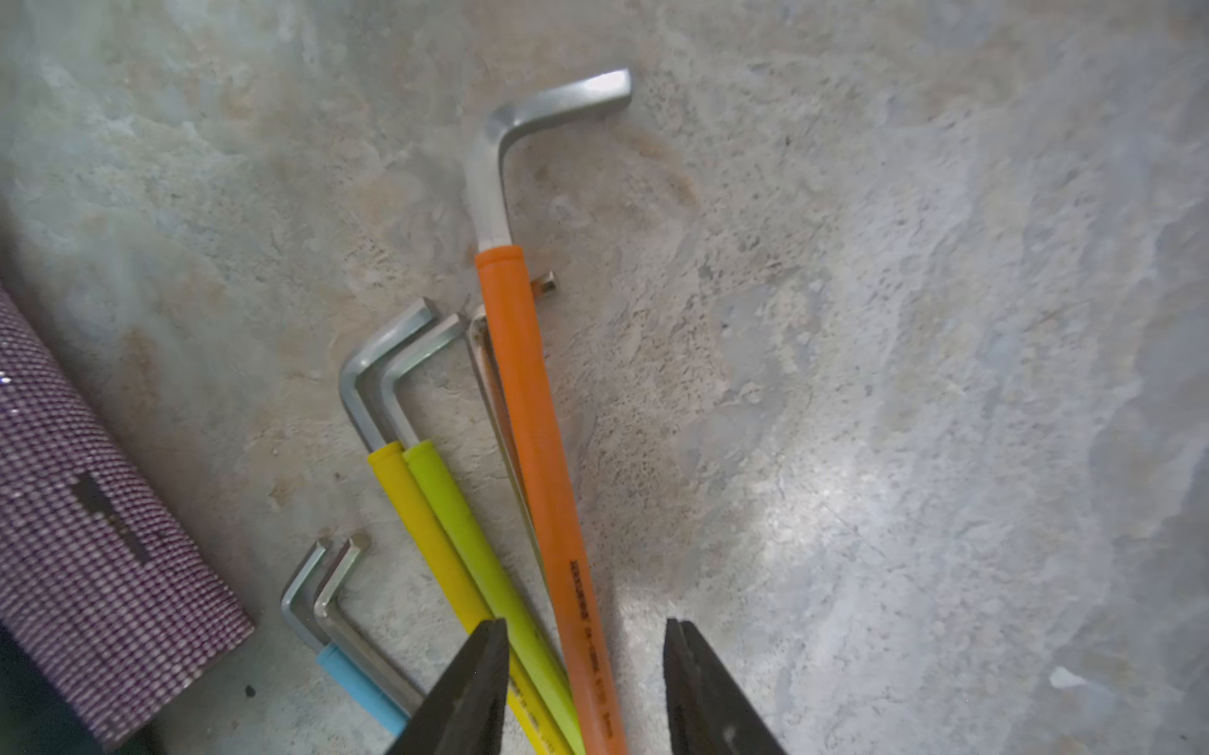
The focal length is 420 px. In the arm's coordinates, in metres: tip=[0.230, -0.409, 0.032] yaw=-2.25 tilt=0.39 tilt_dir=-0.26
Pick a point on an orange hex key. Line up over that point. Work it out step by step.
Orange hex key: at (524, 391)
Going straight down, the gripper lands at: (599, 600)
Gap right in the picture ≈ -0.016 m
Gap up in the picture ≈ 0.049 m
Picture right, in the arm's axes = (cos(yaw), sin(yaw)) = (cos(-2.25), sin(-2.25)) = (-0.628, -0.778)
Picture up, in the arm's axes = (-sin(yaw), cos(yaw)) = (0.778, -0.628)
Move = gap right × picture right + gap up × picture up = -0.016 × (-0.628, -0.778) + 0.049 × (0.778, -0.628) = (0.048, -0.018) m
New position = tip + move = (0.230, -0.409) + (0.048, -0.018) = (0.278, -0.427) m
Length of the move = √(0.048² + (-0.018)²) = 0.051 m
Already lined up (within 0.02 m)? 0.051 ≥ 0.02, so no
